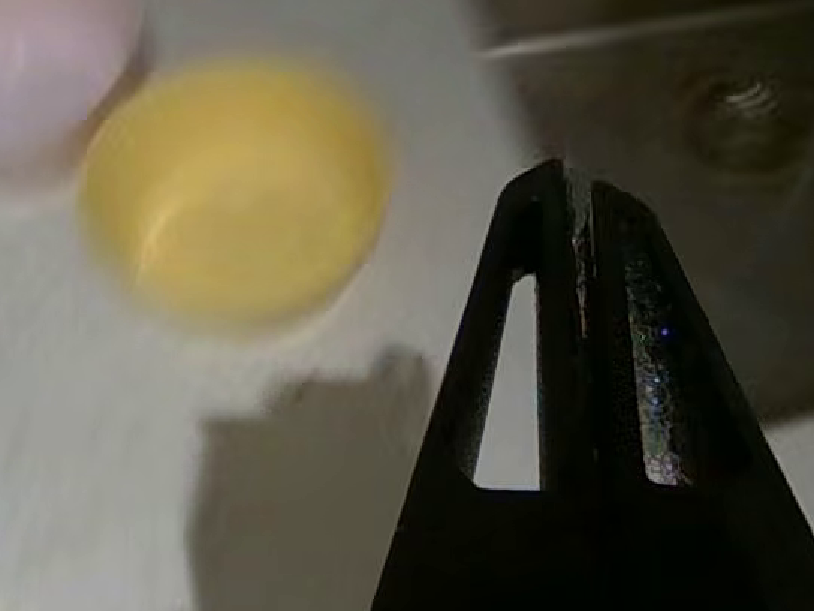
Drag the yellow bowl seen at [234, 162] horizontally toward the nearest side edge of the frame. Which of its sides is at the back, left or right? right
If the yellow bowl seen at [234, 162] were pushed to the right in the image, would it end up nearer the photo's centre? yes
